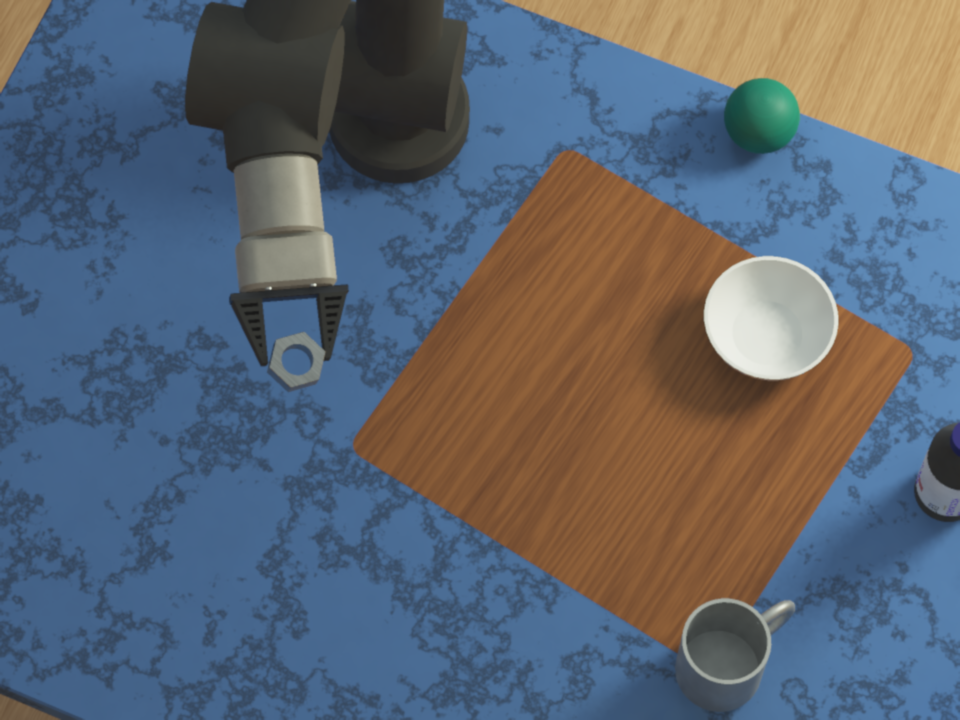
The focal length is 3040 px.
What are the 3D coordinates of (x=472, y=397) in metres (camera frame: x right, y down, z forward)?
(-0.006, 0.032, 2.595)

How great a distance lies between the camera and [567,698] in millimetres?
2493

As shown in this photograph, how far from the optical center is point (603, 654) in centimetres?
250.8

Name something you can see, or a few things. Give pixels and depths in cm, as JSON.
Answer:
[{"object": "bowl", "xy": [771, 318], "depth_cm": 262.3}, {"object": "nut", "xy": [303, 345], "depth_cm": 229.1}]

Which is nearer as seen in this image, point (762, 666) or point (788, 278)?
point (762, 666)

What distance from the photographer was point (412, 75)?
255.4 cm

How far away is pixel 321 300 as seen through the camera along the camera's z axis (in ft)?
7.539

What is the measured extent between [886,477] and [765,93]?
351 mm

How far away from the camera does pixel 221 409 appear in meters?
2.588

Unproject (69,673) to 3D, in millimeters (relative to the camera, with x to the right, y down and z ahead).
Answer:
(-337, 258, 2496)

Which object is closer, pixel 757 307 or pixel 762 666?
pixel 762 666

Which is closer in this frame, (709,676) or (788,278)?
(709,676)

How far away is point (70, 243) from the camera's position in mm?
2647

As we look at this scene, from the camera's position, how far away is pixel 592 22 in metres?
3.494

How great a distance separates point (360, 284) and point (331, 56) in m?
0.374

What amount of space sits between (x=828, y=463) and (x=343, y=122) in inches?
20.31

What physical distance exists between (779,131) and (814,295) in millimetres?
148

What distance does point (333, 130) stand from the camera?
8.719 ft
